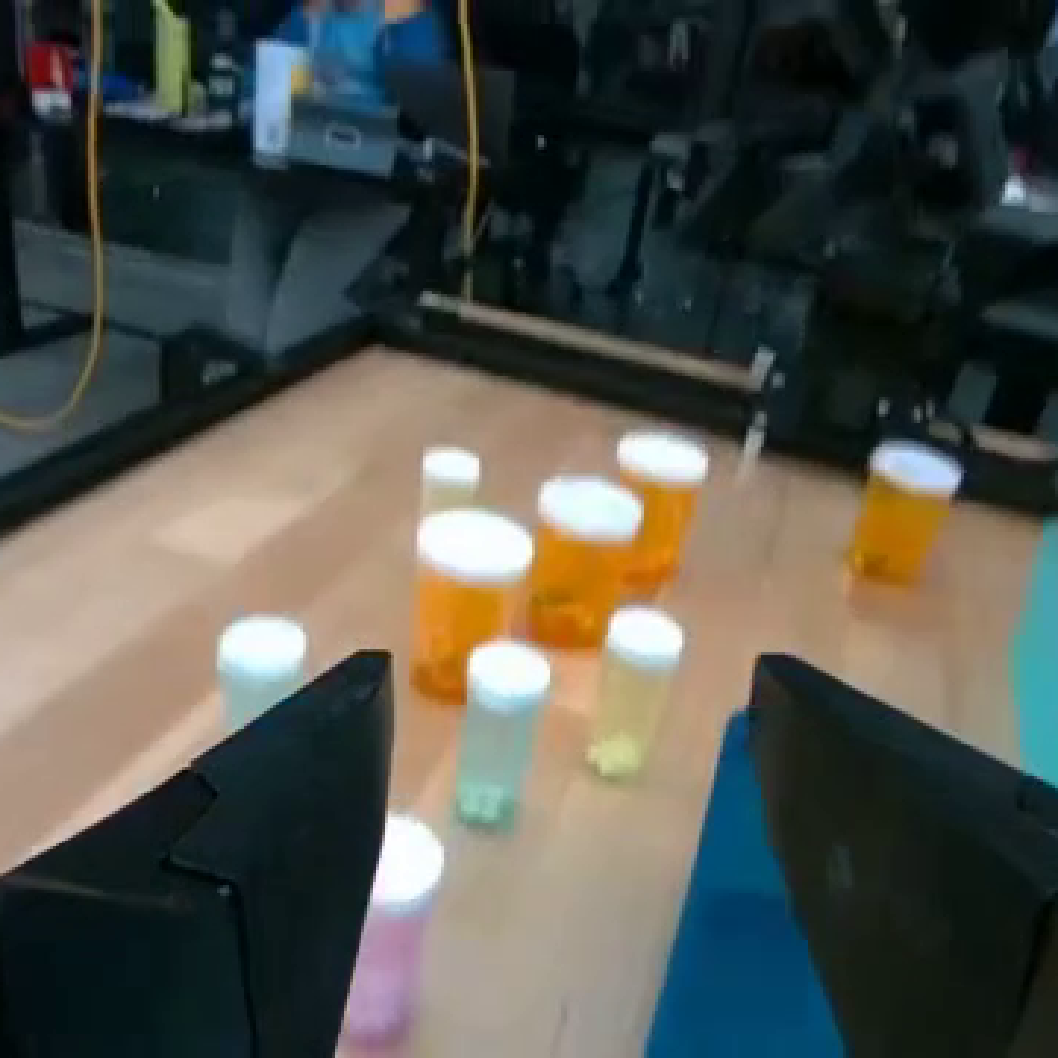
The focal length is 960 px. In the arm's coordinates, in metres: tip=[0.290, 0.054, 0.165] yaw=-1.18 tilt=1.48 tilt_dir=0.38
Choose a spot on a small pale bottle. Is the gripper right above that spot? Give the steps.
Small pale bottle: pixel (645, 642)
Going straight down, the gripper lands: below the picture
Error right in the picture ≈ 0.059 m
Error up in the picture ≈ 0.186 m
Picture right, in the arm's axes = (cos(yaw), sin(yaw)) = (cos(-1.18), sin(-1.18)) = (0.381, -0.925)
Picture up, in the arm's axes = (-sin(yaw), cos(yaw)) = (0.925, 0.381)
Move = error right × picture right + error up × picture up = 0.059 × (0.381, -0.925) + 0.186 × (0.925, 0.381) = (0.195, 0.016) m
Target = tip + move = (0.290, 0.054) + (0.195, 0.016) = (0.485, 0.070) m
Length of the move = √(0.195² + 0.016²) = 0.196 m
Lined up (within 0.02 m)? 0.196 ≥ 0.02, so no
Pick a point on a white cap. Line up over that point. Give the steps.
White cap: pixel (468, 542)
Going straight down, the gripper lands: below the picture
Error right in the picture ≈ -0.002 m
Error up in the picture ≈ 0.233 m
Picture right, in the arm's axes = (cos(yaw), sin(yaw)) = (cos(-1.18), sin(-1.18)) = (0.381, -0.925)
Picture up, in the arm's axes = (-sin(yaw), cos(yaw)) = (0.925, 0.381)
Move = error right × picture right + error up × picture up = -0.002 × (0.381, -0.925) + 0.233 × (0.925, 0.381) = (0.215, 0.091) m
Target = tip + move = (0.290, 0.054) + (0.215, 0.091) = (0.505, 0.145) m
Length of the move = √(0.215² + 0.091²) = 0.233 m
Lined up to begin with (within 0.02 m)? 0.233 ≥ 0.02, so no
